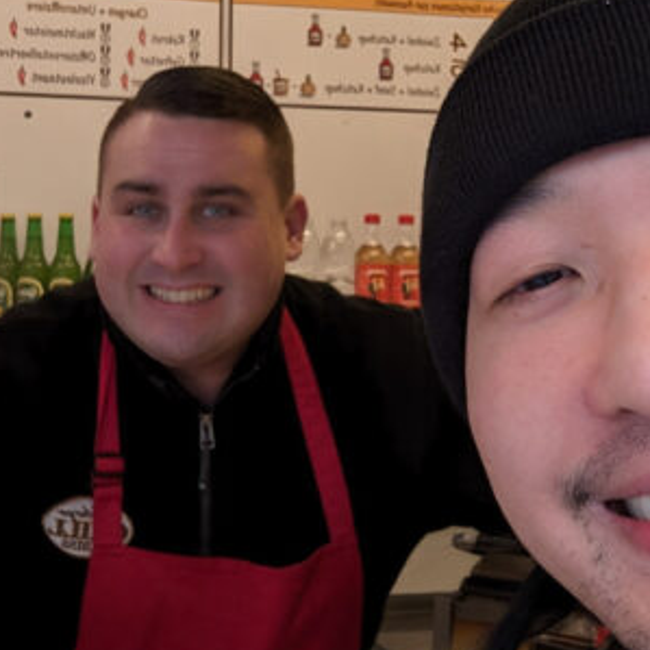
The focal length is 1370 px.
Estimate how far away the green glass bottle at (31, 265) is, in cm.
384.2
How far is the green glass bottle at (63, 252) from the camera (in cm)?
387.7
